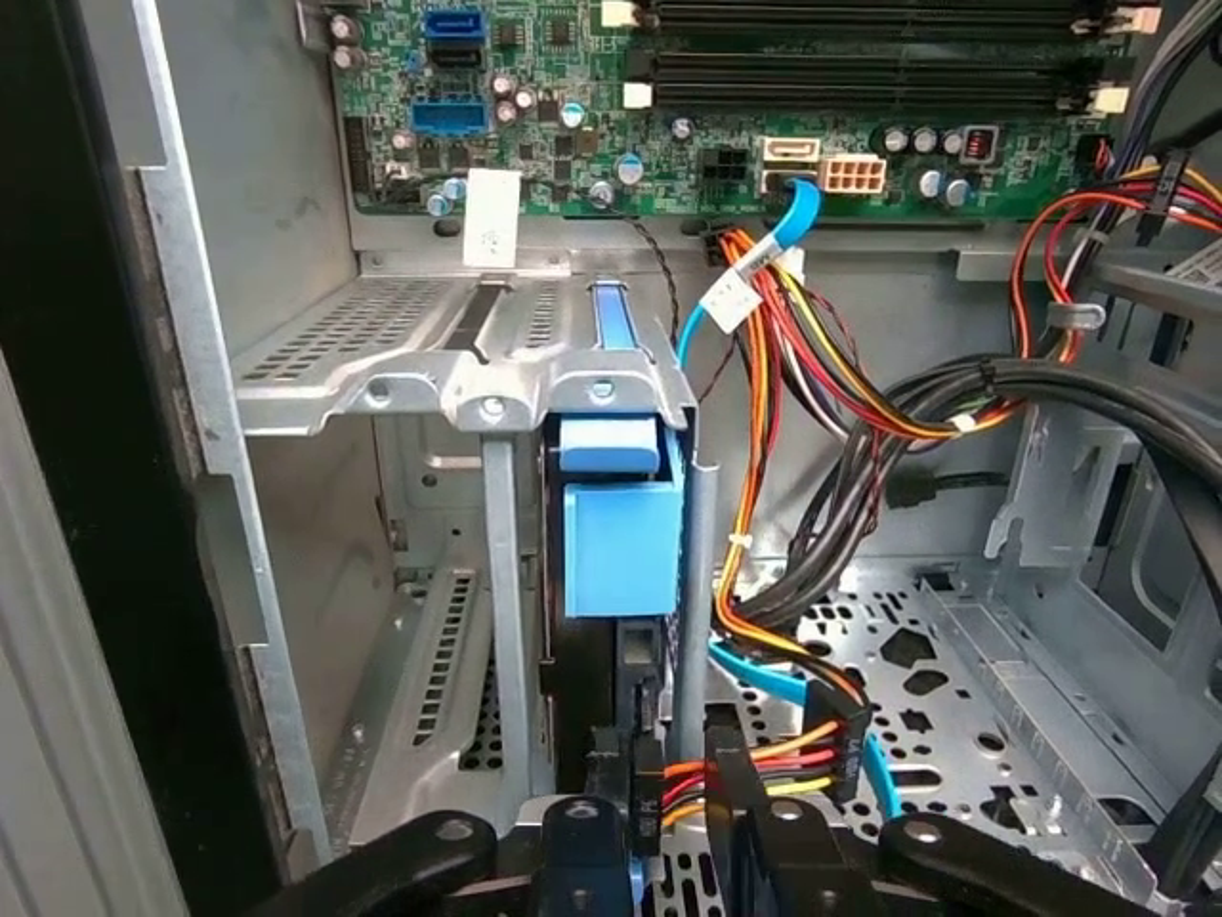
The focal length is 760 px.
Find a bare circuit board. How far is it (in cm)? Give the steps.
Pixel: (621, 115)
Endpoints: (338, 106), (1109, 113)
Apparent span = √((1109 − 338)² + (113 − 106)²) = 771 px
True span ≈ 24.2 cm
Depth = focal length × true span / apparent span = 760 × 24.2 / 771 = 23.9 cm
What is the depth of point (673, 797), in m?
0.160
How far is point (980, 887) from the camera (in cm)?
9.3
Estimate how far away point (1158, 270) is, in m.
0.225
